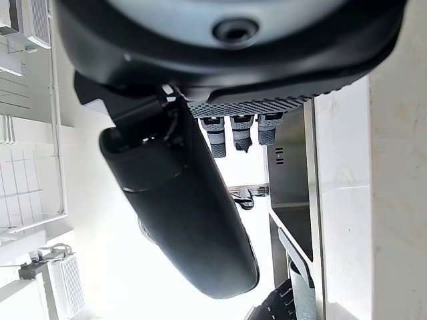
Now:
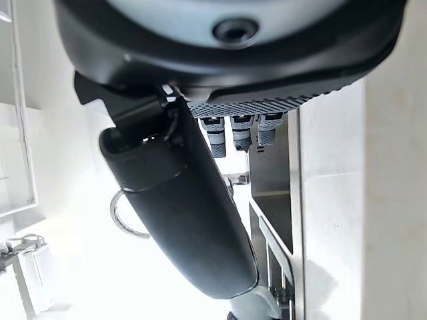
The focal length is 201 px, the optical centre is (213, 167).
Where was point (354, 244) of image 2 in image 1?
[365, 246]
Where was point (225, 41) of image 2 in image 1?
on the gripper
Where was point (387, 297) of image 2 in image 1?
[398, 295]
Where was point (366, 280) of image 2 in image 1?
[377, 278]
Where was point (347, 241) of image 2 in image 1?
[360, 244]
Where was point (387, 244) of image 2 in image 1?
[395, 245]
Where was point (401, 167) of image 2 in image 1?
[402, 176]
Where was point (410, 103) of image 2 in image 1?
[405, 123]
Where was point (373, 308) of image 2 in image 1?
[386, 305]
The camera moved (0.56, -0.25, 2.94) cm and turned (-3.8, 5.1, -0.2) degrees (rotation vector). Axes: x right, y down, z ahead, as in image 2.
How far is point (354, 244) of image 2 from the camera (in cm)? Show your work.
Match in image 1: (365, 246)
Lens distortion: small
Without the rotation = (365, 246) rotated by (3.8, -5.1, 0.2) degrees = (335, 227)
Shift in x = 335 - 354 = -19 px
Pixels from centre = 335 - 213 = 122 px
Depth = (focal length * move right - pixels from centre * move ahead) / shift = (201 * 0.56 - 122 * 2.94) / (-19) = (112.56 - 358.68) / (-19) = -246.12 / (-19) = 13.0 cm
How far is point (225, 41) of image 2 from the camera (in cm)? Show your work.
Match in image 1: it moves with the camera, so can't triangulate
Estimated depth: about 4.6 cm
